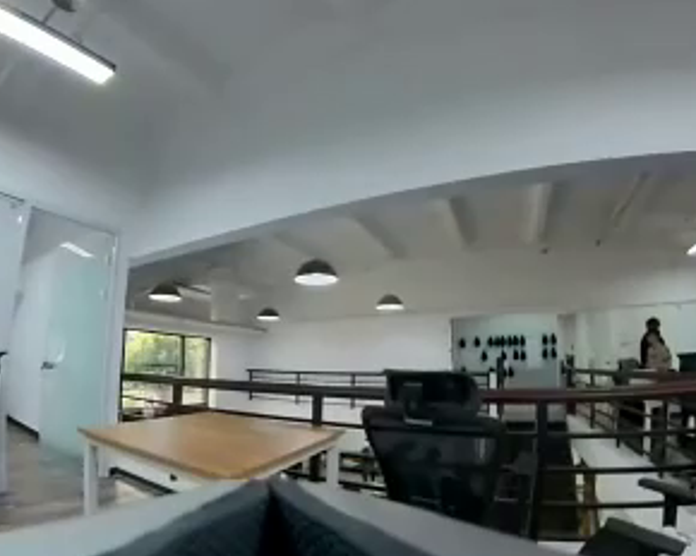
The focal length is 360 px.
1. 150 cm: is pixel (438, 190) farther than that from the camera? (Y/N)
Y
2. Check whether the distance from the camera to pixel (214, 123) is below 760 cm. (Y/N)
Y
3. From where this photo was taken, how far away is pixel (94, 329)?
Pixel (94, 329) sits 282 cm from the camera.
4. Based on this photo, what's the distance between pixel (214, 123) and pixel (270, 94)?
Measured in 3D, the distance from pixel (214, 123) to pixel (270, 94) is 64 cm.
